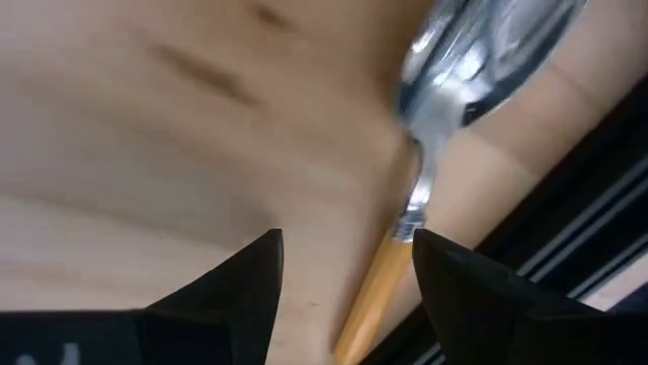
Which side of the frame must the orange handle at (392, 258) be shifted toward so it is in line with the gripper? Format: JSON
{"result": "left"}
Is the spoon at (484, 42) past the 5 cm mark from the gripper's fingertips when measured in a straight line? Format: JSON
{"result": true}
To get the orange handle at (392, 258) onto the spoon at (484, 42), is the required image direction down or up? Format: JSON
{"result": "up"}
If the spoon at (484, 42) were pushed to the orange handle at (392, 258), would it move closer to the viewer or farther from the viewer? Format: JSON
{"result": "farther"}
